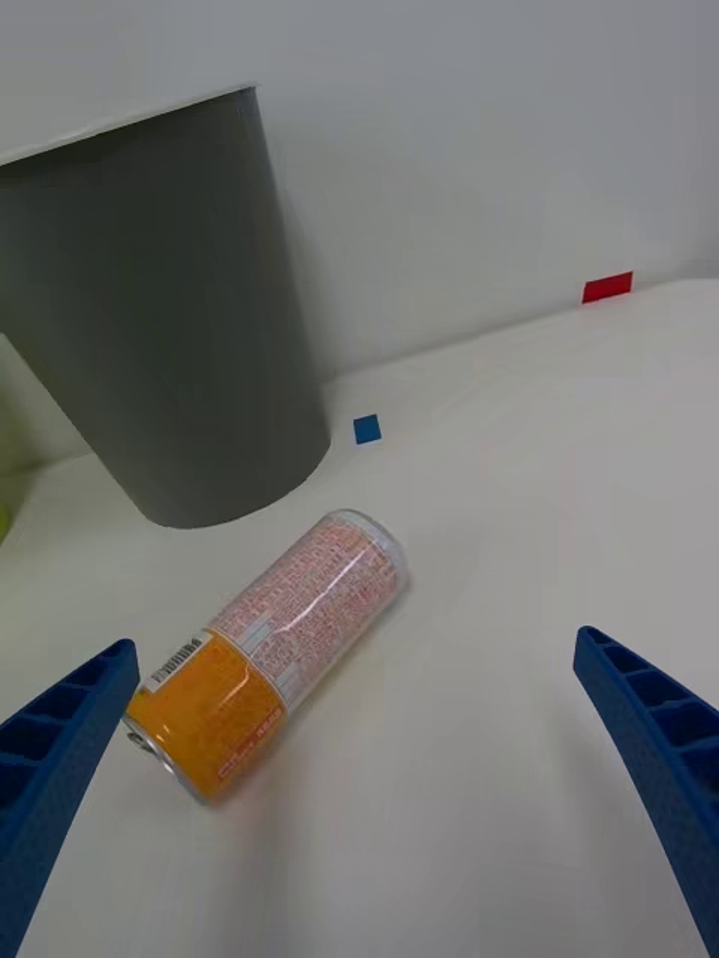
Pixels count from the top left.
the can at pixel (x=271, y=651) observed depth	9 inches
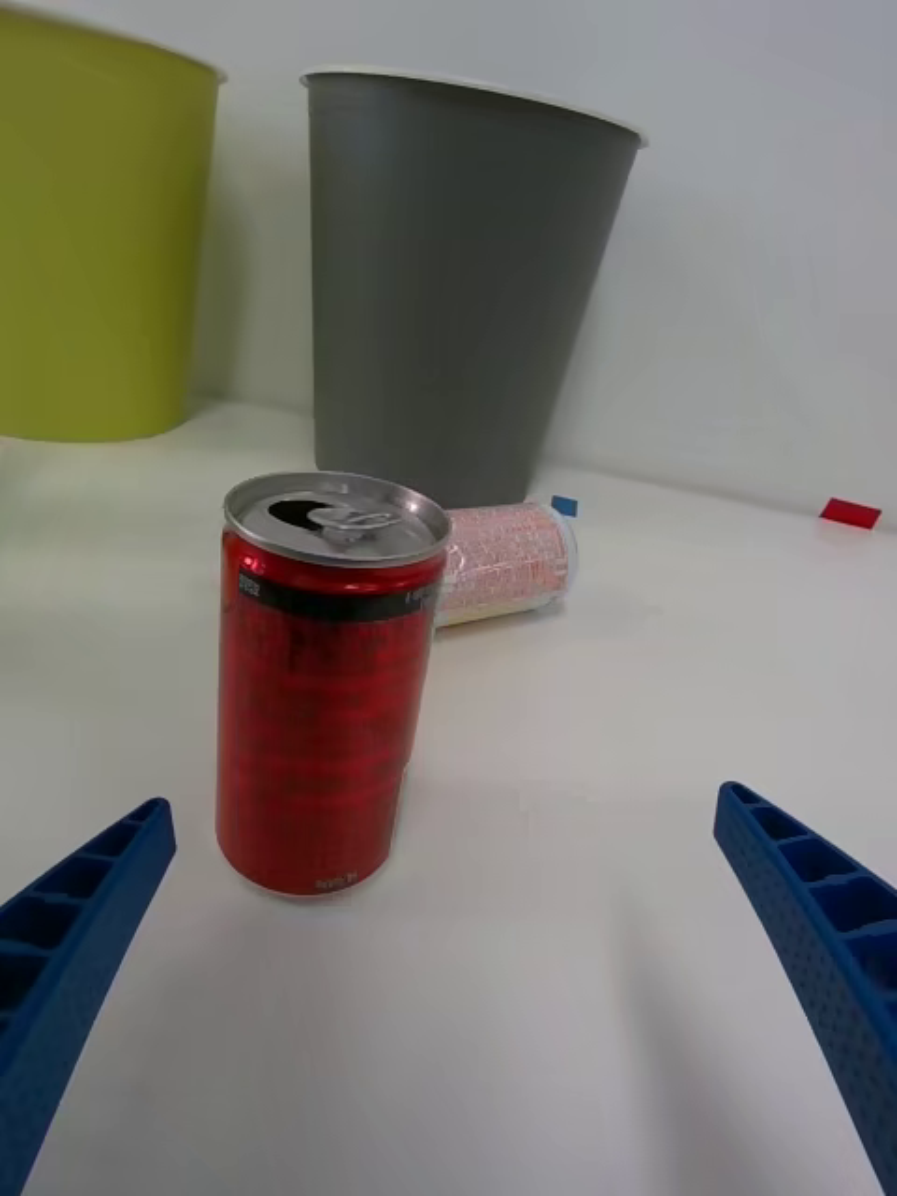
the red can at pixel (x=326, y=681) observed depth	6 inches
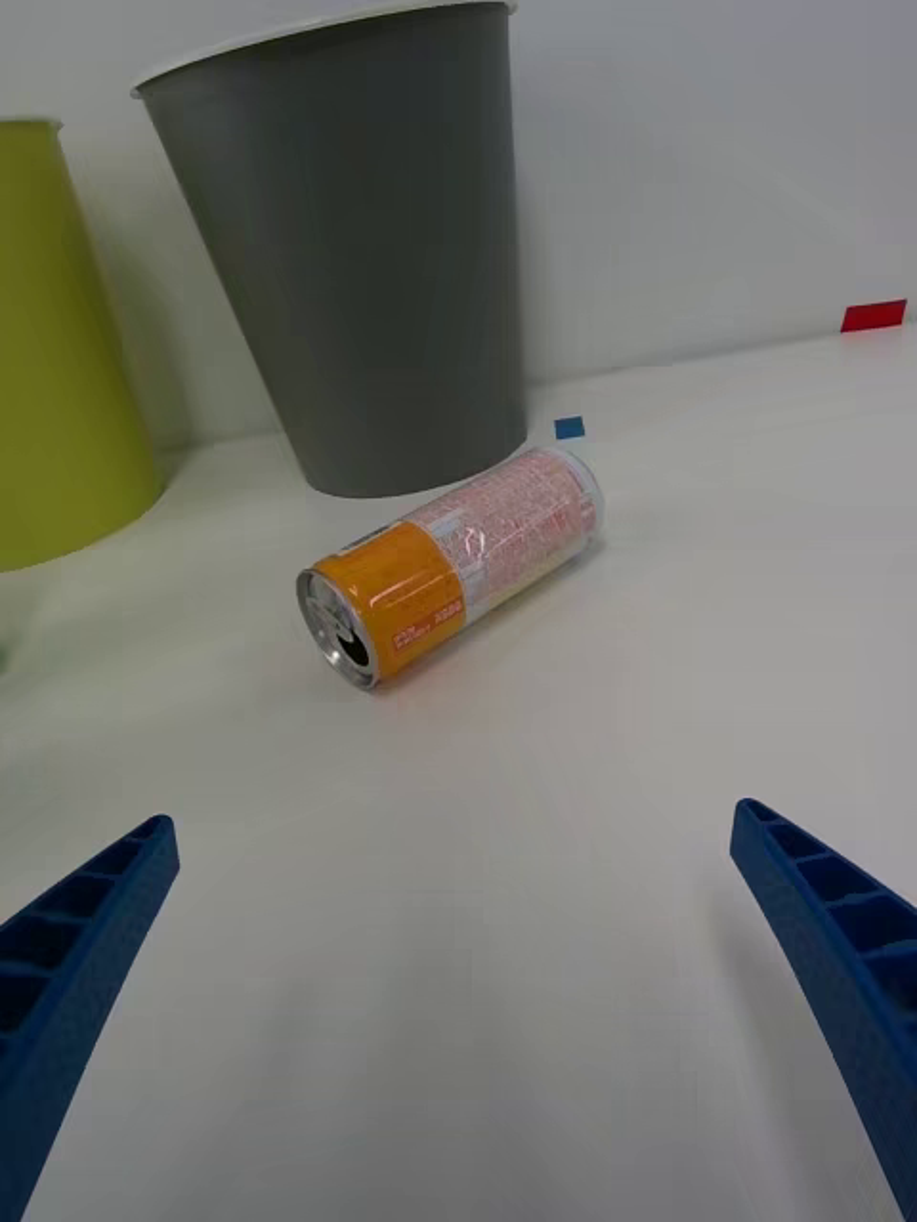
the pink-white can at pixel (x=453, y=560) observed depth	11 inches
